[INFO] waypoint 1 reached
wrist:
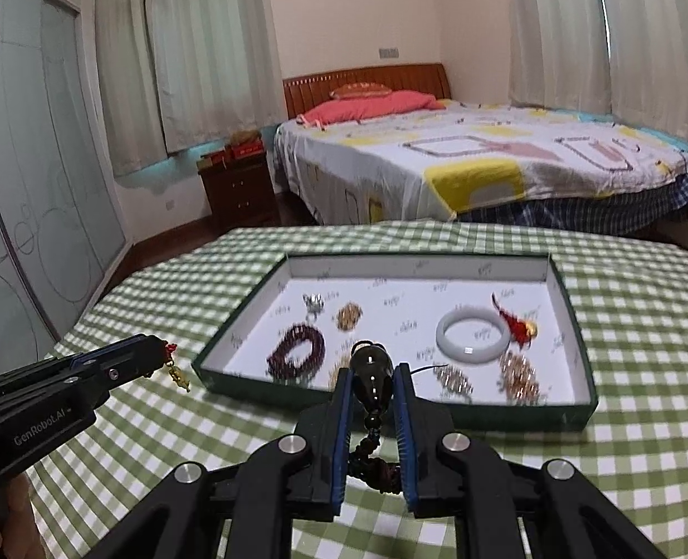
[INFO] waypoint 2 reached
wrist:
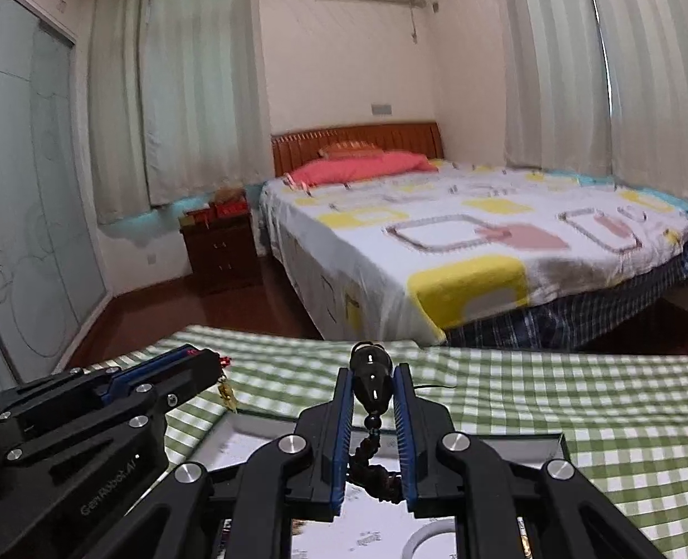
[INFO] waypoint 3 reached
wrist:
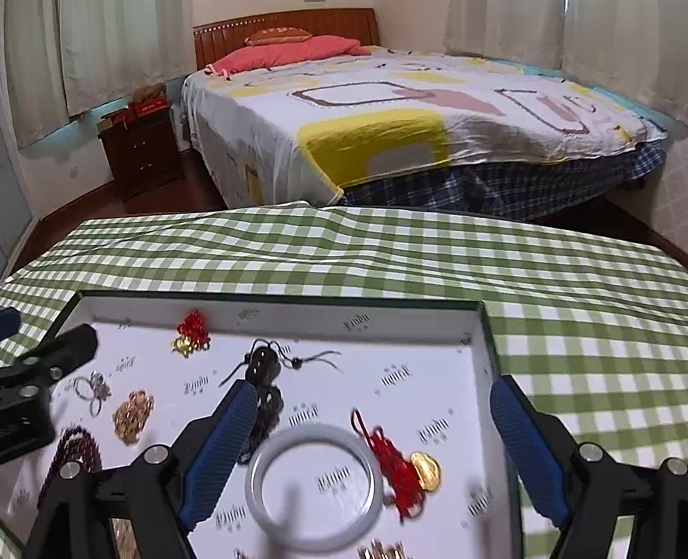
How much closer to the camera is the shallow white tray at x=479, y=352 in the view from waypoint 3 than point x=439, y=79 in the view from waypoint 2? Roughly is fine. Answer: 2.22 metres
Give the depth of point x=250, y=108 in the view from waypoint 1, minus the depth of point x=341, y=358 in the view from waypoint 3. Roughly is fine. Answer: 1.97 metres
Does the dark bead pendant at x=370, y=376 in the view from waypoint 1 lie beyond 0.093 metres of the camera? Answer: yes
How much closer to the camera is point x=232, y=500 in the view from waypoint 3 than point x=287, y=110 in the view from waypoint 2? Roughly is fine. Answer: 2.14 metres
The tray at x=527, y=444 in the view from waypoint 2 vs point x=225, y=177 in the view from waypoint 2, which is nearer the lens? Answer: the tray at x=527, y=444 in the view from waypoint 2
